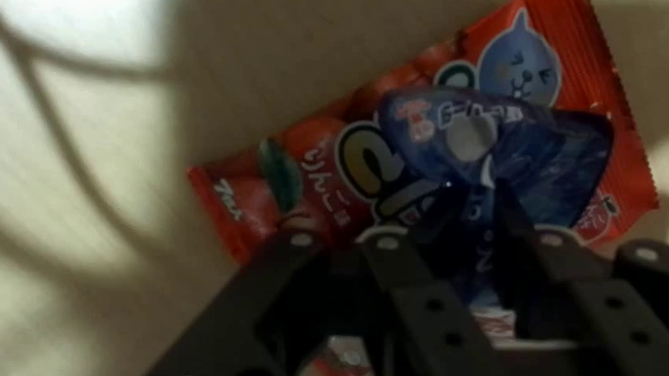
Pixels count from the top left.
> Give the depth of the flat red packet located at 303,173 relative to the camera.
Roughly 0.188m.
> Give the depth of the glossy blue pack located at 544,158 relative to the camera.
Roughly 0.154m.
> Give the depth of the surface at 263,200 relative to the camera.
Roughly 0.192m.
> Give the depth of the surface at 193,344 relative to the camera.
Roughly 0.097m.
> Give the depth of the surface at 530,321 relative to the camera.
Roughly 0.130m.
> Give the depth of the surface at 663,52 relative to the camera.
Roughly 0.202m.
